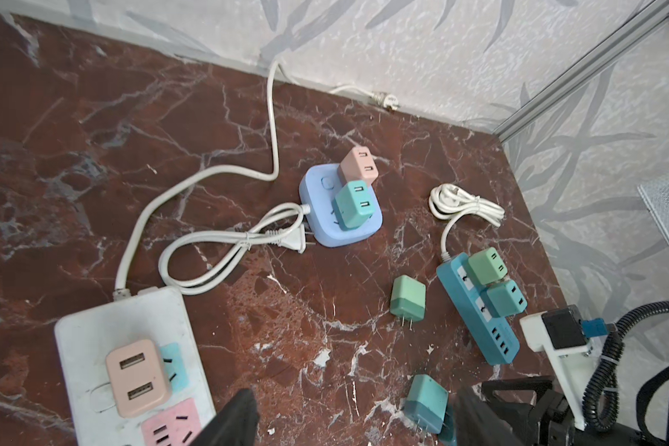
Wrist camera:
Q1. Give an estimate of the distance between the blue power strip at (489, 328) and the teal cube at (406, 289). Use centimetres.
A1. 14.8 centimetres

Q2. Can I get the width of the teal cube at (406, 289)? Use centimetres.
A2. 4.6 centimetres

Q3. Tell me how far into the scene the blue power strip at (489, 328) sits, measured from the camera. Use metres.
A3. 0.418 metres

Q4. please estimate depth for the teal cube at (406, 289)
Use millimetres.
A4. 373 millimetres

